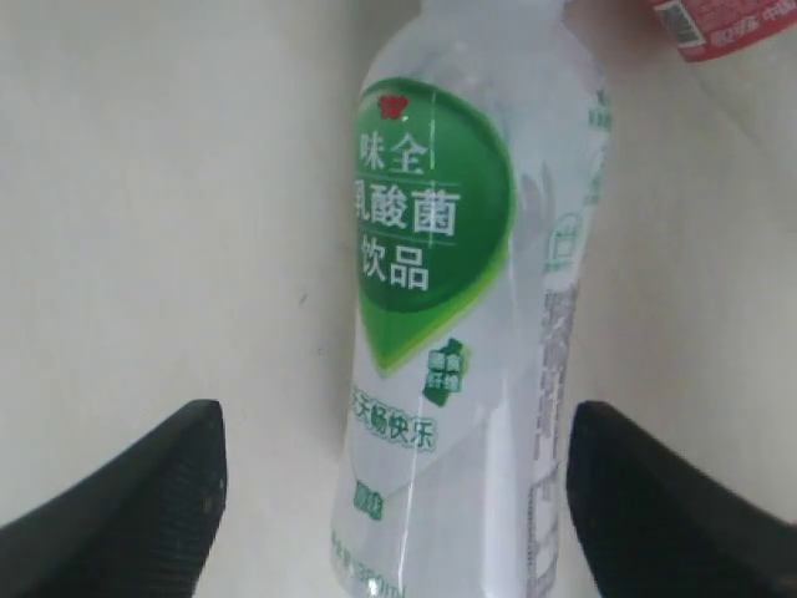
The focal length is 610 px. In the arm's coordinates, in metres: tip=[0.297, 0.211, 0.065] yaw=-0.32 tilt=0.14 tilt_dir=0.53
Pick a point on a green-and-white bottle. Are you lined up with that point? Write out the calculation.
Green-and-white bottle: pixel (461, 300)
Spot straight below the gripper: (382, 383)
Error right in the picture ≈ 0.017 m
Error up in the picture ≈ 0.022 m
Picture right, in the arm's axes = (cos(yaw), sin(yaw)) = (cos(-0.32), sin(-0.32)) = (0.949, -0.315)
Picture up, in the arm's axes = (-sin(yaw), cos(yaw)) = (0.315, 0.949)
Move = error right · picture right + error up · picture up = 0.017 · (0.949, -0.315) + 0.022 · (0.315, 0.949) = (0.023, 0.016) m
New position = tip + move = (0.297, 0.211) + (0.023, 0.016) = (0.320, 0.227) m
Distance to move = √(0.023² + 0.016²) = 0.028 m
Lined up (within 0.02 m)? 0.028 ≥ 0.02, so no
